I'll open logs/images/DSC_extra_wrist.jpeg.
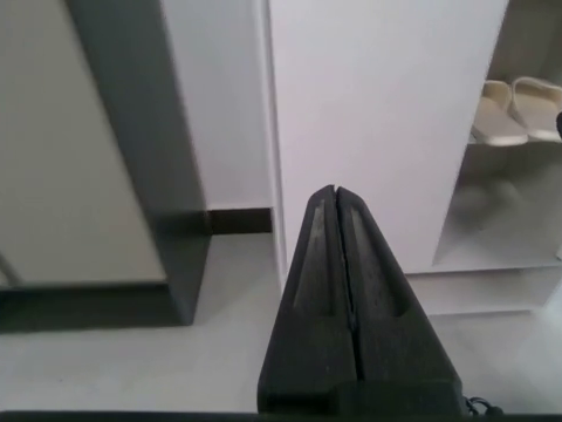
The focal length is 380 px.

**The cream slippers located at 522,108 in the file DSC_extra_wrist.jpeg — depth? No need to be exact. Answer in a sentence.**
The camera is separated from the cream slippers located at 522,108 in the file DSC_extra_wrist.jpeg by 535 mm.

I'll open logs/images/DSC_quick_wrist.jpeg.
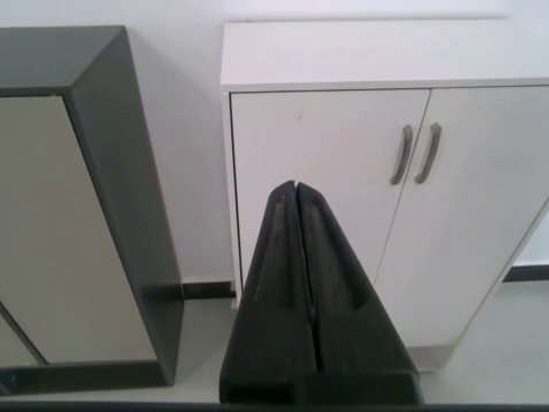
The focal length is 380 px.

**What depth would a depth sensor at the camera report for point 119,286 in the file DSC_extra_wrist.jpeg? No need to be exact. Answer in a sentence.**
Point 119,286 in the file DSC_extra_wrist.jpeg is at a depth of 663 mm.

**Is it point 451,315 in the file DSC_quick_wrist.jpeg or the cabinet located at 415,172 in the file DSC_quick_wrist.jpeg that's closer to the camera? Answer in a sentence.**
In the comparison between point 451,315 in the file DSC_quick_wrist.jpeg and the cabinet located at 415,172 in the file DSC_quick_wrist.jpeg, the closer to the camera is the cabinet located at 415,172 in the file DSC_quick_wrist.jpeg.

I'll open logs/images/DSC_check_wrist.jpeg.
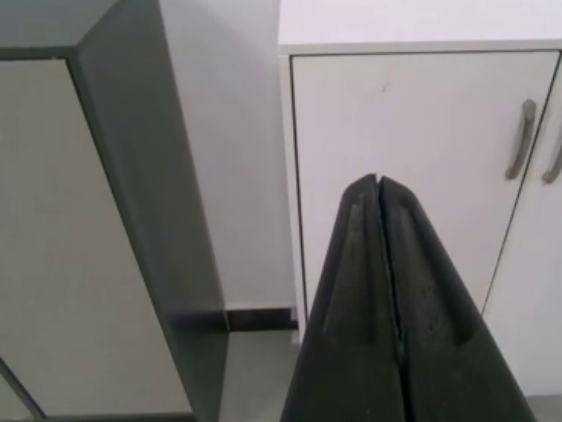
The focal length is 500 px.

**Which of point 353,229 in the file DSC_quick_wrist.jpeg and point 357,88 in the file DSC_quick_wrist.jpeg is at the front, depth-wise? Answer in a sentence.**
Looking at point 353,229 in the file DSC_quick_wrist.jpeg and point 357,88 in the file DSC_quick_wrist.jpeg, what sits nearer the lens is point 357,88 in the file DSC_quick_wrist.jpeg.

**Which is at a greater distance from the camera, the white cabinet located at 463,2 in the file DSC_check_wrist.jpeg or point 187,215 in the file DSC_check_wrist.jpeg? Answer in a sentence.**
Comparing how far the white cabinet located at 463,2 in the file DSC_check_wrist.jpeg and point 187,215 in the file DSC_check_wrist.jpeg are from the camera, the farther is point 187,215 in the file DSC_check_wrist.jpeg.

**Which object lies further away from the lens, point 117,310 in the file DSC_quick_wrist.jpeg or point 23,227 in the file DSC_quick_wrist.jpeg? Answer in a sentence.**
From the camera's viewpoint, the farther of point 117,310 in the file DSC_quick_wrist.jpeg and point 23,227 in the file DSC_quick_wrist.jpeg is point 117,310 in the file DSC_quick_wrist.jpeg.

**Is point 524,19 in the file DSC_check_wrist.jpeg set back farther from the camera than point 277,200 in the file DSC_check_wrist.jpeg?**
no

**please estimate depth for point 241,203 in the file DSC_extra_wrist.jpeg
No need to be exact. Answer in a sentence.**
In camera coordinates, point 241,203 in the file DSC_extra_wrist.jpeg has a depth of 826 mm.

